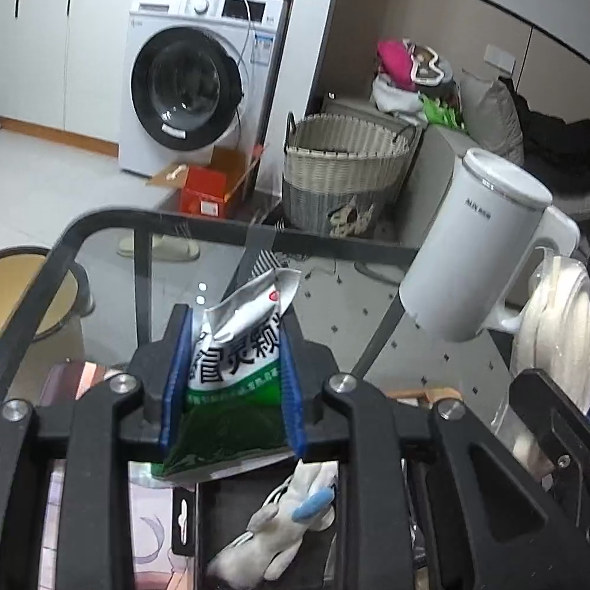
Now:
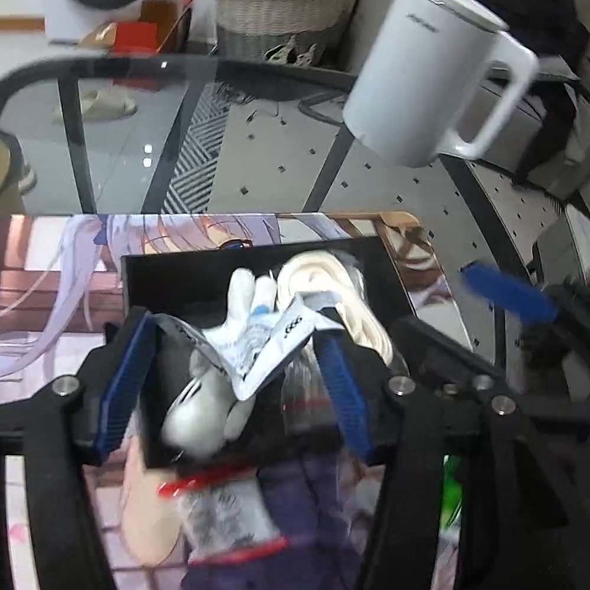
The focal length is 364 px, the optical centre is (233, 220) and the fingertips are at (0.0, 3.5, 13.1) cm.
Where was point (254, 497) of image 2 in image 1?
out of view
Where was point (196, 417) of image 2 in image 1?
[243, 560]
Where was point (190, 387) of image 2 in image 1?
[242, 538]
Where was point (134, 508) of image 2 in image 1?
out of view
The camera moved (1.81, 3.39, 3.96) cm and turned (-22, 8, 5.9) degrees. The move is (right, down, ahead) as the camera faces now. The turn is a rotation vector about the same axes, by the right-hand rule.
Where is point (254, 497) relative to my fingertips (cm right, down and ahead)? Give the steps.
Match in image 1: out of view, so can't triangulate
Depth by eye ≈ 16.7 cm
Right of the camera ≈ 1.2 cm
Down from the camera ≈ 16.2 cm
From the fingertips = (right, down, depth) - fingertips = (1.2, 16.2, 16.7) - (0.0, 3.5, 13.1) = (1.2, 12.7, 3.6) cm
Between the fingers? no
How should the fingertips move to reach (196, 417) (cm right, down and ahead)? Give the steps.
Match in image 1: (243, 560)
Lens distortion: too large to triangulate
Depth by eye ≈ 17.6 cm
Right of the camera ≈ -2.0 cm
Down from the camera ≈ 10.6 cm
From the fingertips = (right, down, depth) - fingertips = (-2.0, 10.6, 17.6) - (0.0, 3.5, 13.1) = (-2.0, 7.1, 4.5) cm
Between the fingers? no
